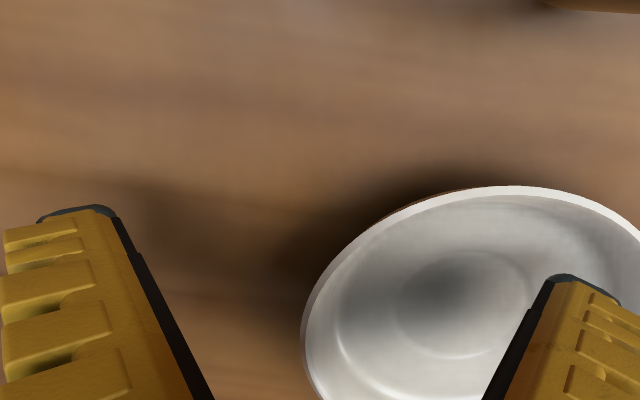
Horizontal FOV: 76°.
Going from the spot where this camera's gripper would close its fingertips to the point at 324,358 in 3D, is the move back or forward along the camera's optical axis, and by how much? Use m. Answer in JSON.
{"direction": "forward", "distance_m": 0.022}

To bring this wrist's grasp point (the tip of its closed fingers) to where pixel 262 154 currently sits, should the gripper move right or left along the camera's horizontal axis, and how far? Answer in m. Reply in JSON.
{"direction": "left", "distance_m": 0.021}

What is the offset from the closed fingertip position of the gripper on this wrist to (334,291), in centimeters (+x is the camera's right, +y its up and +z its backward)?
(0.2, -0.5, -1.4)

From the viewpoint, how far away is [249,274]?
0.15m

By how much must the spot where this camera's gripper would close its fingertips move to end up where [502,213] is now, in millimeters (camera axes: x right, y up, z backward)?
(52, 20, -6)

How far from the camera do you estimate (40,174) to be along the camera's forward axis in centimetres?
13.2

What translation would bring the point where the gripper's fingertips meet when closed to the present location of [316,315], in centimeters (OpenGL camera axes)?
(-0.4, -1.1, -0.8)

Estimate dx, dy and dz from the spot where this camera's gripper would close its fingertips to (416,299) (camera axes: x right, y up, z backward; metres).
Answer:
(0.031, -0.011, -0.026)

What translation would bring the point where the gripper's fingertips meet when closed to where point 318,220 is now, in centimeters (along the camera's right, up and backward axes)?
(-0.3, 1.7, -2.1)

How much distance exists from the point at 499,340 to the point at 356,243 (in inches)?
3.12

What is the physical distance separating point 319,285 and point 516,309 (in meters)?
0.07

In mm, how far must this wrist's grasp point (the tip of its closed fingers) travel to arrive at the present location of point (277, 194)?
35

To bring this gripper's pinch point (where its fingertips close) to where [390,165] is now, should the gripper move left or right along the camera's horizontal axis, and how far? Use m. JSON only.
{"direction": "right", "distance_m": 0.019}

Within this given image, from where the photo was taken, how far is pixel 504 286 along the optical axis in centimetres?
13.8

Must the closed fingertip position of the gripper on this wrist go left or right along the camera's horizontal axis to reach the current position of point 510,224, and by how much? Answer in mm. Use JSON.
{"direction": "right", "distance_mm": 55}

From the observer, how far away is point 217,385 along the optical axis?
0.573 ft

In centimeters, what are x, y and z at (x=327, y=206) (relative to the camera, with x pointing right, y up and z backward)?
(0.2, -0.2, -13.4)

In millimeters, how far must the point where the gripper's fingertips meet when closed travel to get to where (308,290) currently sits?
36

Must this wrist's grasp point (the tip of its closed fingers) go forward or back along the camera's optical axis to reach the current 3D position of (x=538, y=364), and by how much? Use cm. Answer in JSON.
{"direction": "back", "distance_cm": 3.8}

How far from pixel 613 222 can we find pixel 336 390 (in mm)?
99
